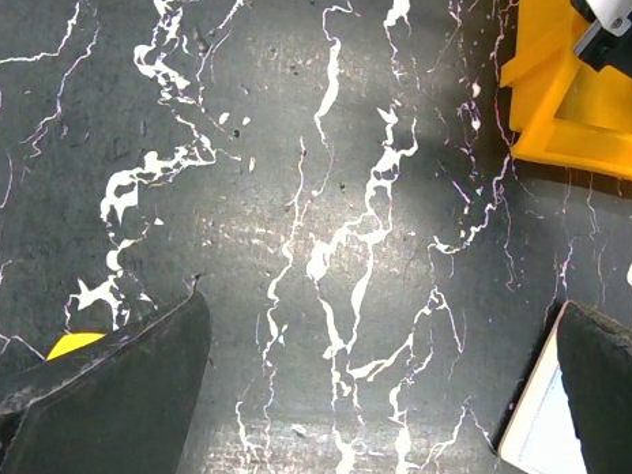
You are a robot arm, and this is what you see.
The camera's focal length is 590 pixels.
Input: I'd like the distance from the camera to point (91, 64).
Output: ~12.3 inches
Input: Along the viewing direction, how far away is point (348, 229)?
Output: ~13.0 inches
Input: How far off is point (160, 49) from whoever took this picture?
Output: ~12.6 inches
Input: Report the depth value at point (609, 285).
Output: ~14.3 inches
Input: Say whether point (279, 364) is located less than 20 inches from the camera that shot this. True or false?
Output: True
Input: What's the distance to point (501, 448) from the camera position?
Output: ~12.9 inches
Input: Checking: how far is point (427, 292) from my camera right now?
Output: ~13.2 inches
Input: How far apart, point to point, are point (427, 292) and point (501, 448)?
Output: ~4.0 inches
